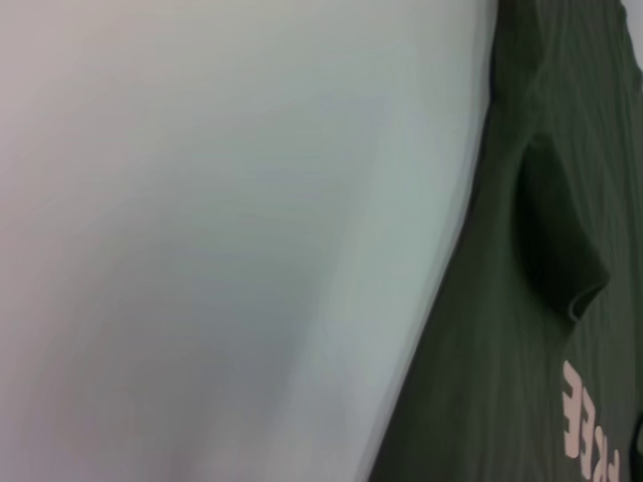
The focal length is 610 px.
### Give the depth of the shirt located at (x=482, y=382) relative to the camera. Give it in mm. Just the number.
262

### I'd like the distance from the camera to the spot at pixel (x=109, y=185). Give it in mm. Just the number.
128

### Nearer to camera: the spot at pixel (x=564, y=21), or the spot at pixel (x=277, y=446)?
spot at pixel (x=277, y=446)

### How far apart, point to point, are the spot at pixel (x=320, y=403) and the spot at pixel (x=277, y=446)? Give it in mm. Just the number.
22

### How far is the spot at pixel (x=298, y=112) from where the picture was taken? Give it in mm. Just the number.
186

